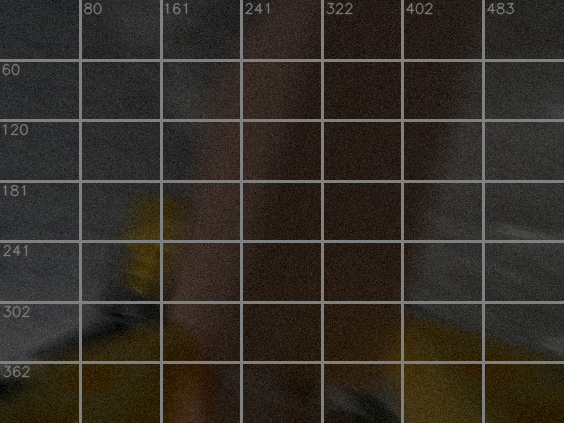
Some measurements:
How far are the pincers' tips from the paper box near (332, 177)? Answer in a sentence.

The straight-line distance between the gripper tips and the paper box near (332, 177) is 4.3 centimeters.

